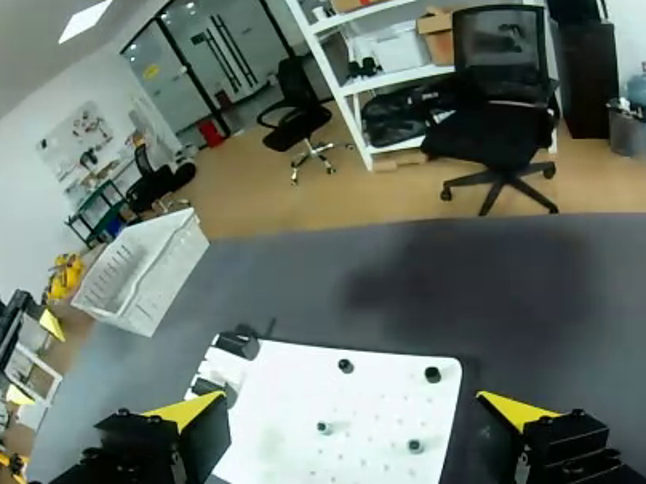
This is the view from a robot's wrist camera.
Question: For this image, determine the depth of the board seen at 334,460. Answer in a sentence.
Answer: Seen from the camera, the board seen at 334,460 lies at a depth of 229 mm.

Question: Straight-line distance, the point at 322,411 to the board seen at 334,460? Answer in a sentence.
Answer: Between the point at 322,411 and the board seen at 334,460, the distance is 49 mm.

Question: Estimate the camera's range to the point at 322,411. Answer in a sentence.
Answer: The distance from the camera to the point at 322,411 comes out to 269 mm.

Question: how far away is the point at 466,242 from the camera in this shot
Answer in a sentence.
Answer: From where the picture was taken, the point at 466,242 is about 345 mm away.

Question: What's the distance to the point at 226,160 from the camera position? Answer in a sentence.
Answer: The distance from the camera to the point at 226,160 comes out to 3843 mm.

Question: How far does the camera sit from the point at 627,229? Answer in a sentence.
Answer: The point at 627,229 sits 251 mm from the camera.

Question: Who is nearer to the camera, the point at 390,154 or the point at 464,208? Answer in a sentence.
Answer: In the depth comparison of the point at 390,154 and the point at 464,208, the closer one is the point at 464,208.

